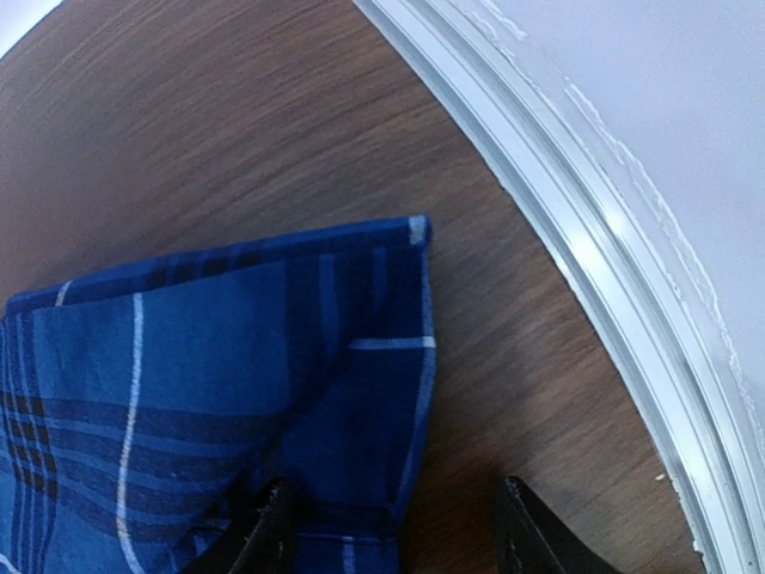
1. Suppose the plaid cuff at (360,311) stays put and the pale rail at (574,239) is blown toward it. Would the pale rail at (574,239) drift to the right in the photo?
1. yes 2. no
2
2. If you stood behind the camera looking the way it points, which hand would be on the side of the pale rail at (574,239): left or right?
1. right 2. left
1
